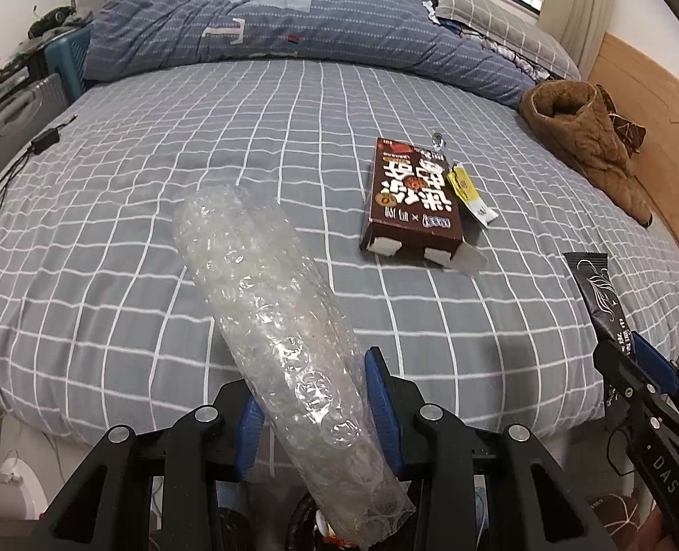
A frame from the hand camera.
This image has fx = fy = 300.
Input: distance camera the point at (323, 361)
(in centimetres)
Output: 9.0 cm
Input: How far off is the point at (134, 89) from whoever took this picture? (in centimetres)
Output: 54.4 cm
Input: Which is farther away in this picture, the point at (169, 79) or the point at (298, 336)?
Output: the point at (169, 79)
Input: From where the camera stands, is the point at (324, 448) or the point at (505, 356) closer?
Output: the point at (324, 448)
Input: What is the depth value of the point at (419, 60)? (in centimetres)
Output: 70.4 cm
